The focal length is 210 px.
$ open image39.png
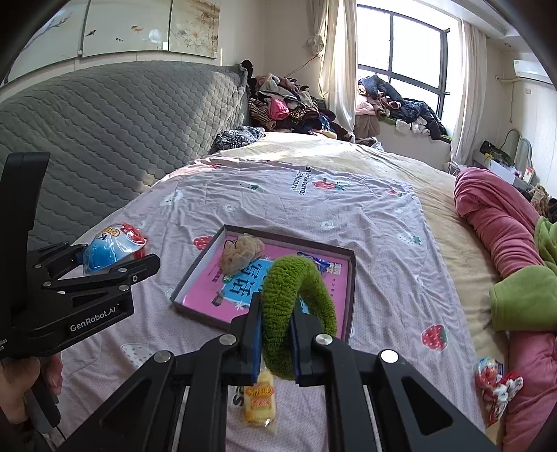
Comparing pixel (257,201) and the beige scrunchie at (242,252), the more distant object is pixel (257,201).
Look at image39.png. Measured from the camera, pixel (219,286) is 39.6 cm away.
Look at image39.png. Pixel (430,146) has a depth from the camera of 200.7 cm.
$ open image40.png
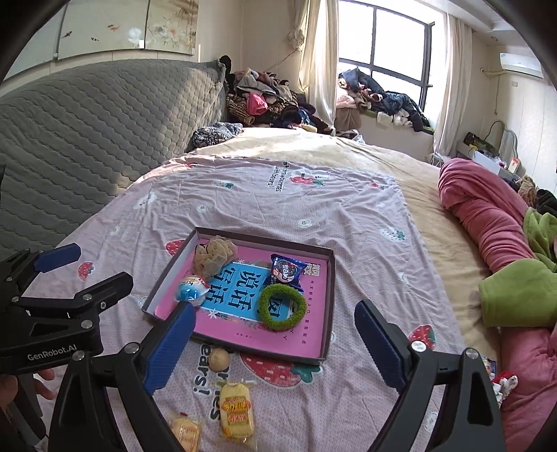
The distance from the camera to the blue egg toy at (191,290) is 30.7 cm.
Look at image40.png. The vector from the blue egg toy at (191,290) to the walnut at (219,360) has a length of 11.4 cm.
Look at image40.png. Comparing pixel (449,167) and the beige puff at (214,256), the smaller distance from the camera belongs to the beige puff at (214,256).
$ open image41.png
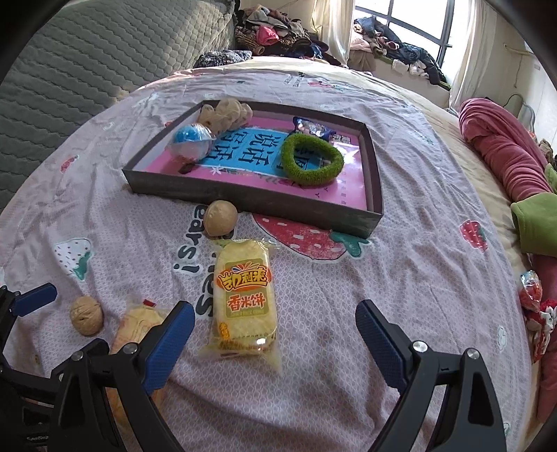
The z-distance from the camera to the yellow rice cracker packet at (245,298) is 12.9 cm.
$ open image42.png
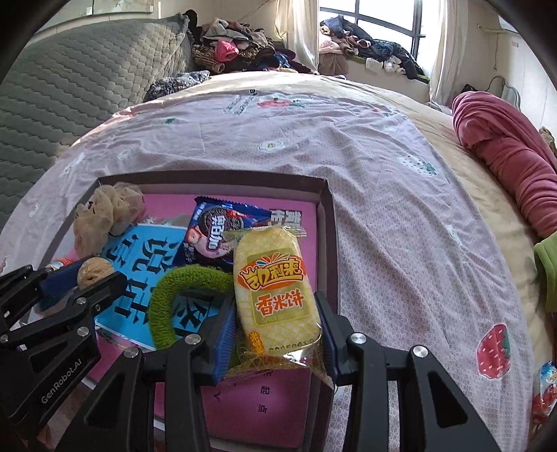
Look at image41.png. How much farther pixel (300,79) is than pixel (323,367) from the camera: 41.7 cm.
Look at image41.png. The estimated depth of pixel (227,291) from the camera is 13.2 cm.
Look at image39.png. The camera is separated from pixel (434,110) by 211.0 cm.
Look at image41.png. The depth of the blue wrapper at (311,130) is 26.8 cm.
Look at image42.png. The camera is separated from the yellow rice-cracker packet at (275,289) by 10.4 cm.
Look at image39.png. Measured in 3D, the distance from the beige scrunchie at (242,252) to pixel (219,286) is 8.0 cm.
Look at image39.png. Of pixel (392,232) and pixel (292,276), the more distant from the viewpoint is pixel (392,232).
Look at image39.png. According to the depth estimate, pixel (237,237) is 50.2 cm from the camera.
